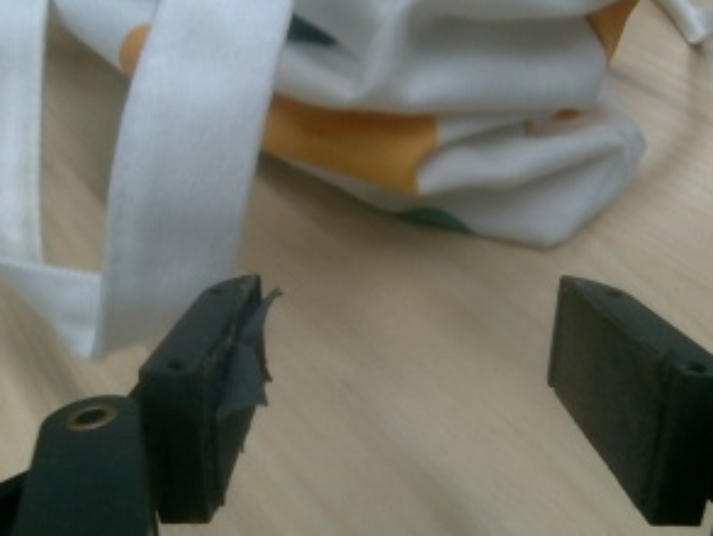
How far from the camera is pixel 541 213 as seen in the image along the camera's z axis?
188 millimetres

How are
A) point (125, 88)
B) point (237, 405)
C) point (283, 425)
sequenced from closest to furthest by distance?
point (237, 405) < point (283, 425) < point (125, 88)

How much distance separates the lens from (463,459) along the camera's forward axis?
0.504ft

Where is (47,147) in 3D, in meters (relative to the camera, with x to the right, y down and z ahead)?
(-0.131, -0.051, 0.225)

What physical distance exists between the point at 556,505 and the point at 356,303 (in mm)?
86

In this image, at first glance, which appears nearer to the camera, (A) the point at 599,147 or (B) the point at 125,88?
(A) the point at 599,147

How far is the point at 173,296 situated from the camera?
10.7 centimetres

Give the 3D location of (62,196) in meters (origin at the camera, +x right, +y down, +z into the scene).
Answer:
(-0.116, -0.028, 0.209)

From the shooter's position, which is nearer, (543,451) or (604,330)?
(604,330)

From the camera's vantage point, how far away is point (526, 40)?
150 mm

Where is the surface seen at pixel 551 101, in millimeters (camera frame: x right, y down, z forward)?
(59, -50, 159)

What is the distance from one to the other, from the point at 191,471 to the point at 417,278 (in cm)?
13.1

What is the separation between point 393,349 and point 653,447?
106 mm

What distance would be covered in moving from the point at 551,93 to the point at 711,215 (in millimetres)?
105

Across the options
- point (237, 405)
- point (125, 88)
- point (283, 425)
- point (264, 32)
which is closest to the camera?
point (237, 405)

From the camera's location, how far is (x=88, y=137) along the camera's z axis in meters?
0.229

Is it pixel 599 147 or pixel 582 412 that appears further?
pixel 599 147

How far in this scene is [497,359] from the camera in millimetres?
172

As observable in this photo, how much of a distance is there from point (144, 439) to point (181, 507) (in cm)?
1.5

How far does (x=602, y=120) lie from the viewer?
18.7 cm

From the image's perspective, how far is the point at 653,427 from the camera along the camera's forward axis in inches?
2.82

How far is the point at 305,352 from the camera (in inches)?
6.79

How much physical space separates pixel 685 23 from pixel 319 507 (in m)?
0.302
